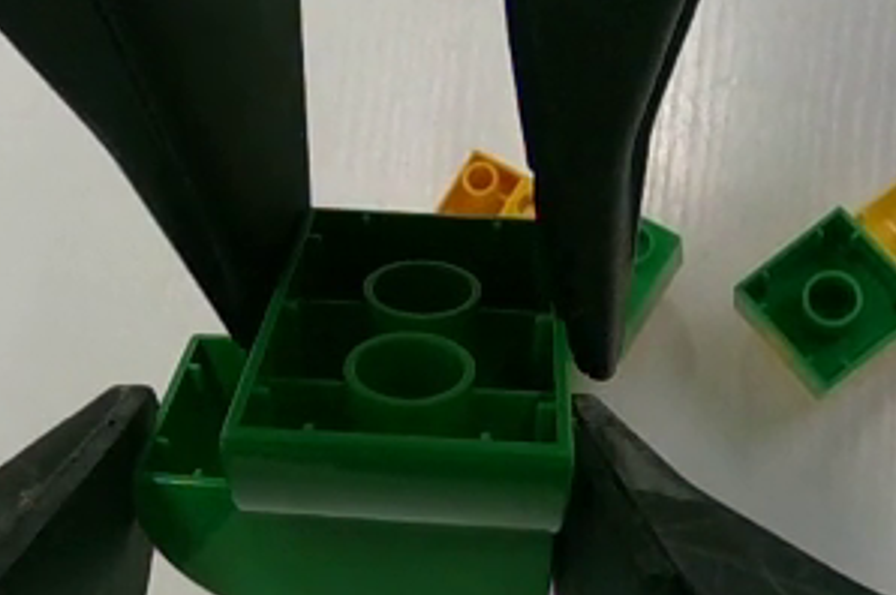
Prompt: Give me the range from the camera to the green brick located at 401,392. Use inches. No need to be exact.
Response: 5 in

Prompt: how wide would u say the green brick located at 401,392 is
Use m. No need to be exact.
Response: 0.03 m

